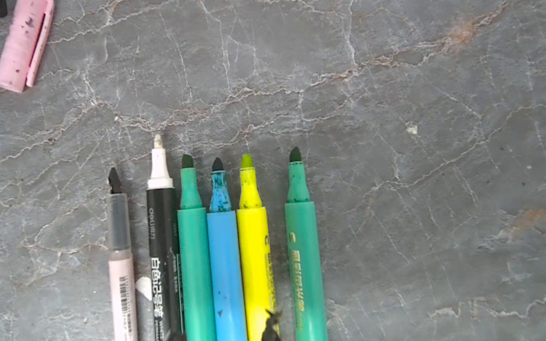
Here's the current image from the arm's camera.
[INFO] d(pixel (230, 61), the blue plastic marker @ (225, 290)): 4 inches
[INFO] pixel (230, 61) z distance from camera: 7 inches
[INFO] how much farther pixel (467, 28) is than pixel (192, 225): 2 inches
